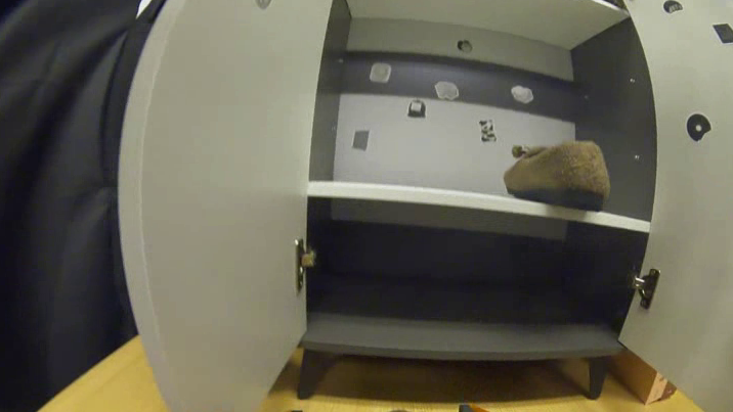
the point at (439,332) depth (from camera) (inches)	15.6
nearest to cam (the point at (604,360)|the point at (623,101))	point at (604,360)
the point at (405,181) observed depth (inches)	25.8
the point at (371,192) distance from viewpoint (inches)	14.3
the point at (604,360) / the point at (100,267) distance (inches)	45.8
range the point at (439,332) to the point at (371,192) (inches)	9.0
